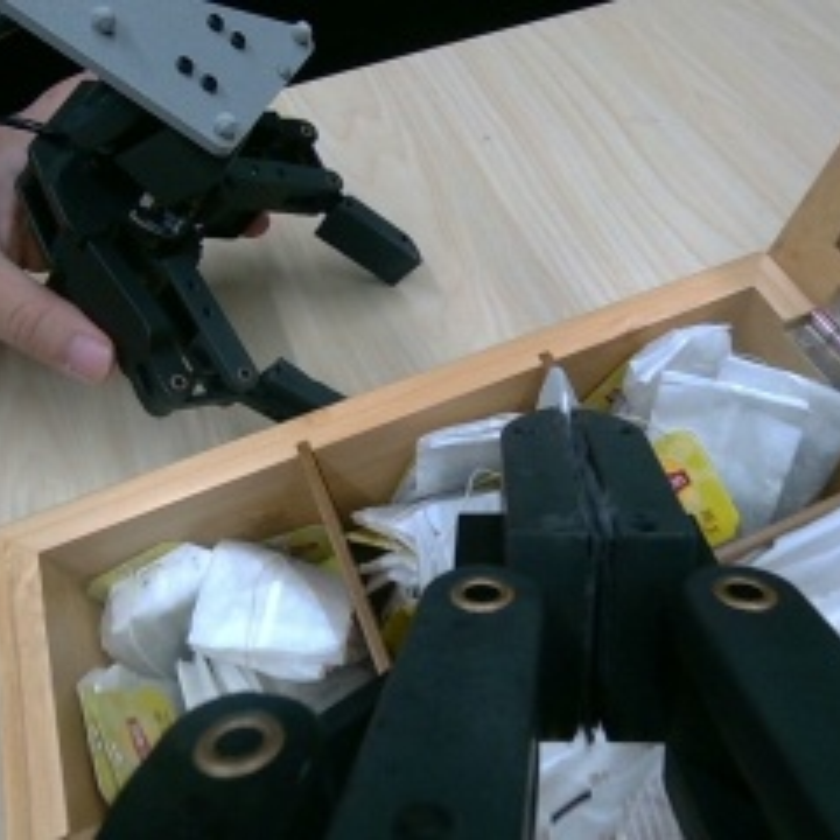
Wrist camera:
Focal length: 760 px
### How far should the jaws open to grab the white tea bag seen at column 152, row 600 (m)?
0.021

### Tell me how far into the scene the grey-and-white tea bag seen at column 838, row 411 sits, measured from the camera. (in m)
0.201

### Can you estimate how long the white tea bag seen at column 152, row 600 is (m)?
0.030

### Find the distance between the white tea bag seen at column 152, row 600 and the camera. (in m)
0.196

